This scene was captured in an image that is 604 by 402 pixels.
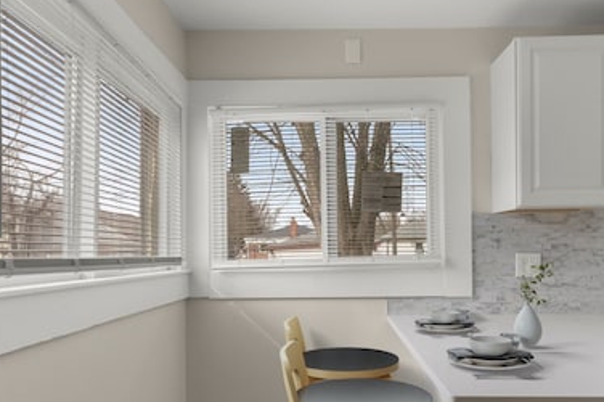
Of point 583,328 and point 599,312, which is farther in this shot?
point 599,312

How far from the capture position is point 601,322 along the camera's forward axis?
2391mm

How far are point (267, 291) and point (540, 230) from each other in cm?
142

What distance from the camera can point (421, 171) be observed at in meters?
2.79

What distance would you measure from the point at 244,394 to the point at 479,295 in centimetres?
129

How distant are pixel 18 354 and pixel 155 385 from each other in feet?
3.55

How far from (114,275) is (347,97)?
1.48 m

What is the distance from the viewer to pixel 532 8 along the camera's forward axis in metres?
2.63

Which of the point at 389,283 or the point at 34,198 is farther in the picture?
the point at 389,283

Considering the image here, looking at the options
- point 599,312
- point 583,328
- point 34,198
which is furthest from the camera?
point 599,312

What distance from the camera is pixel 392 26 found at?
2841 mm

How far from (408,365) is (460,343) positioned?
2.75 ft

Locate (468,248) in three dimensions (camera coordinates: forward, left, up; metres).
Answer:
(2.72, -0.84, -0.24)

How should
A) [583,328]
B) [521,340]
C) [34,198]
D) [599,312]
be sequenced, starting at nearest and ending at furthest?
1. [34,198]
2. [521,340]
3. [583,328]
4. [599,312]

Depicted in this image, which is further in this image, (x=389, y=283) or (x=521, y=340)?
(x=389, y=283)

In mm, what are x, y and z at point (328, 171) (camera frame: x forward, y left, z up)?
(2807, -137, 146)

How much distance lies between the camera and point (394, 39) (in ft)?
9.40

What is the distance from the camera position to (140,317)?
2.14 metres

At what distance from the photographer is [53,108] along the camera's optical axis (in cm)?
155

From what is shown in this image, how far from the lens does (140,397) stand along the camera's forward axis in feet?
6.93

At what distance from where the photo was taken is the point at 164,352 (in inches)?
95.7

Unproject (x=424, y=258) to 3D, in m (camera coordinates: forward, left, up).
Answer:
(2.74, -0.62, -0.29)

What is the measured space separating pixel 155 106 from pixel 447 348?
1.58 meters
